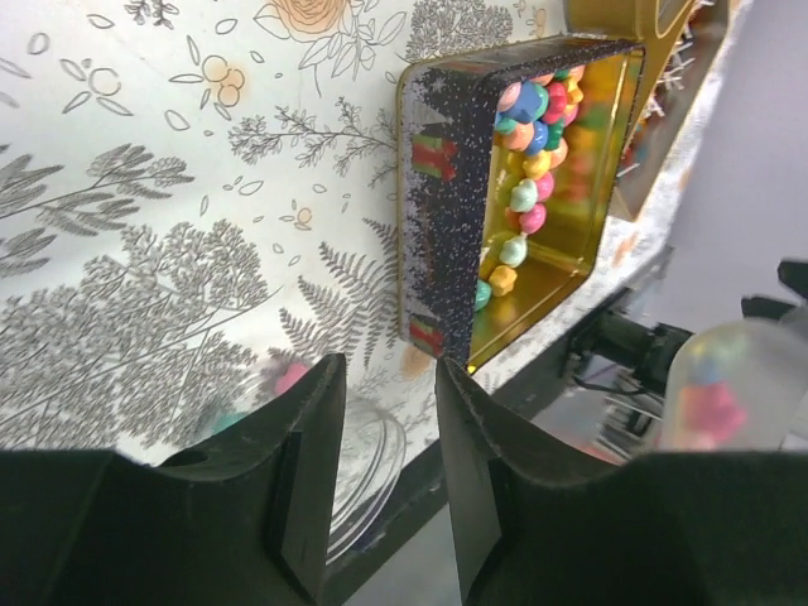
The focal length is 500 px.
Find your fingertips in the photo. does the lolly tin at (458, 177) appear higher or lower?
higher
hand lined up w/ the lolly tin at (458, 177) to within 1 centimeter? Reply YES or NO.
NO
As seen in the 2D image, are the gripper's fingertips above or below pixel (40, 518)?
above
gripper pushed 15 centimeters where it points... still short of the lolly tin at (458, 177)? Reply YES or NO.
NO
